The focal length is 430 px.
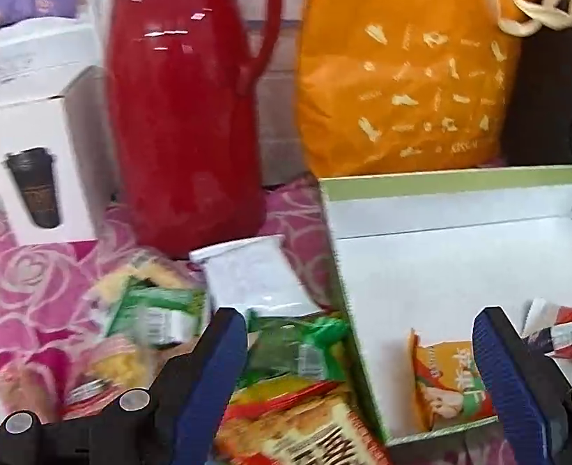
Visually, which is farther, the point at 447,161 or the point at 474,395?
the point at 447,161

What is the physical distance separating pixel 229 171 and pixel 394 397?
0.729 feet

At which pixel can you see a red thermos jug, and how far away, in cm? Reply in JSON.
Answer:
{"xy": [188, 77], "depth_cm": 30.0}

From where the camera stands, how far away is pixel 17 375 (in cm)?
22.8

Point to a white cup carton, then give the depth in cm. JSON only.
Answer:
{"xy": [24, 167], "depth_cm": 33.5}

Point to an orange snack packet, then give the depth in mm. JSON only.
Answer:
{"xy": [446, 383], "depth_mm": 250}

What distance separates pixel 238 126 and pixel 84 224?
17.8cm

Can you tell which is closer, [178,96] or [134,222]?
[178,96]

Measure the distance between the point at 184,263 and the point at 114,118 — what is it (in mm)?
134

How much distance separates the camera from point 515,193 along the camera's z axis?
0.359m

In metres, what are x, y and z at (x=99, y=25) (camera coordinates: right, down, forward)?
(-0.188, -0.191, 0.352)

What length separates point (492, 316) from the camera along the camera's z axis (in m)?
0.101

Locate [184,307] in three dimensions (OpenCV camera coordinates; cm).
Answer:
(-7.3, 5.3, 29.9)

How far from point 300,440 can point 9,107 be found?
334mm

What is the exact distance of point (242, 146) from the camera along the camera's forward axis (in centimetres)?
35.7

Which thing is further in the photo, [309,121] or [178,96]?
[309,121]

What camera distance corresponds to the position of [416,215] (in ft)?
1.205

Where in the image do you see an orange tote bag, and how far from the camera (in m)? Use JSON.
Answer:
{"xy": [414, 7], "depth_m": 0.310}

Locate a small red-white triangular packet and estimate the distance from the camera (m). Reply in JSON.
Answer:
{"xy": [564, 331], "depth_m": 0.255}

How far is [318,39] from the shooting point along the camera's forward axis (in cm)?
29.9

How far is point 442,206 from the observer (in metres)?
0.363

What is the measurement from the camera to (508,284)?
33.1 cm
